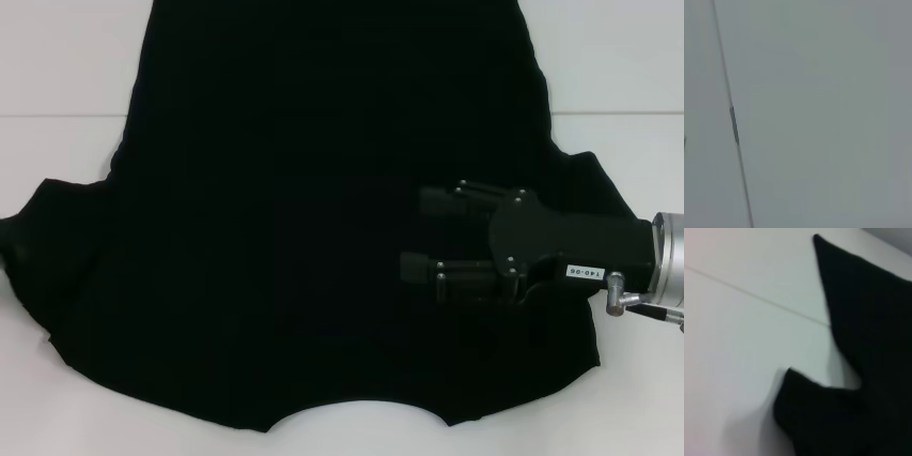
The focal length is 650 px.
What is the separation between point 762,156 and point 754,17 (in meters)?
0.170

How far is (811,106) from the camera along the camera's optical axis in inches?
32.39

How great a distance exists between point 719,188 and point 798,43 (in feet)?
0.666

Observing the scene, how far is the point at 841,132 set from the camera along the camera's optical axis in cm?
83.8

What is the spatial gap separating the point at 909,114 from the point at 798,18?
0.195 m

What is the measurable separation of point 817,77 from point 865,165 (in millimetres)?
134

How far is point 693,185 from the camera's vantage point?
30.97 inches

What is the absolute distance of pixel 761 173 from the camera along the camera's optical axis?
811 millimetres

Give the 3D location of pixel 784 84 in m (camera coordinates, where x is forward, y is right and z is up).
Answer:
(0.808, -0.017, 0.036)

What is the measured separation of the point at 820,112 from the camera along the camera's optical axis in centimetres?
82.7

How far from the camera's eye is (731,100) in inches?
31.14

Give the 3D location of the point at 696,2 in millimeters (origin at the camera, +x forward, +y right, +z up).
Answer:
(764, -119, 130)

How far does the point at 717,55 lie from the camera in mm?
779

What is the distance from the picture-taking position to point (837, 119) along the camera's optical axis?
834 millimetres

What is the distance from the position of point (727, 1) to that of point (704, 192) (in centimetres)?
23.2

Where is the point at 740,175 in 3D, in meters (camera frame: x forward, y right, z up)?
(0.804, -0.071, -0.076)

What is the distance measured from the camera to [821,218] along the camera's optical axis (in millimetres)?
841

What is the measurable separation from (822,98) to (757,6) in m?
0.141
